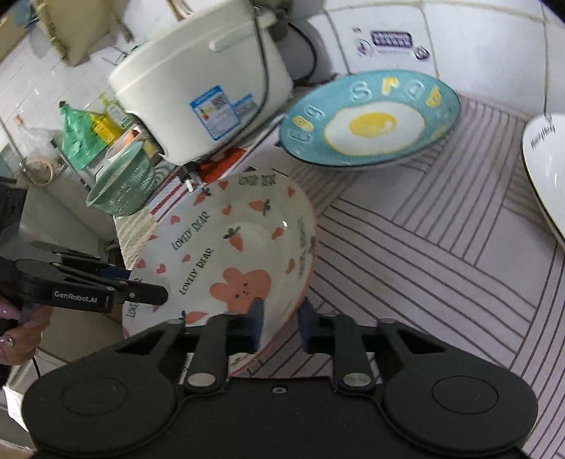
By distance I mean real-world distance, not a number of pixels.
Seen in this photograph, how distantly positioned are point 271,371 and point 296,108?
0.283 m

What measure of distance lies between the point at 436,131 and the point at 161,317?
310mm

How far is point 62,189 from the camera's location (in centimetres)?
122.3

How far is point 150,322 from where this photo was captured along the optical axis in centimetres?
21.1

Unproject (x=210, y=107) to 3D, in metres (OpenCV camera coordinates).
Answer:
(-0.084, -0.169, 0.294)

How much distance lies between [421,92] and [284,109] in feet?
0.677

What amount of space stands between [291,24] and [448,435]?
488 millimetres

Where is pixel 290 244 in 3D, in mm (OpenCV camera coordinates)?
(9, 2, 187)

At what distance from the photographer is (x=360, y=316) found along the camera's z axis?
0.161 m

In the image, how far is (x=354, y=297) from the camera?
171mm

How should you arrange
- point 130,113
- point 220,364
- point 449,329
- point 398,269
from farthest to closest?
point 130,113
point 398,269
point 449,329
point 220,364

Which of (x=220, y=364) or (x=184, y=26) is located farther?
(x=184, y=26)

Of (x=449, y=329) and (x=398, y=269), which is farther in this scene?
(x=398, y=269)

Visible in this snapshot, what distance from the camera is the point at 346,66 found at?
0.338m

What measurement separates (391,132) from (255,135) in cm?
19.4

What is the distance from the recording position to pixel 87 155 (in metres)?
1.248

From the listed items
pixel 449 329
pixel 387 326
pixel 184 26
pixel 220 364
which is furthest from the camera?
pixel 184 26

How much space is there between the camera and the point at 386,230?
0.614ft

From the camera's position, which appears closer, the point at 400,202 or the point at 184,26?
the point at 400,202

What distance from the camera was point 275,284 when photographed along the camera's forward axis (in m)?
0.178

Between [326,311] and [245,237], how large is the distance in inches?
3.94

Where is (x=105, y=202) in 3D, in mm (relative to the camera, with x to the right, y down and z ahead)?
(-274, -61, 350)

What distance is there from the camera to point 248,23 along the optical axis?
0.820ft
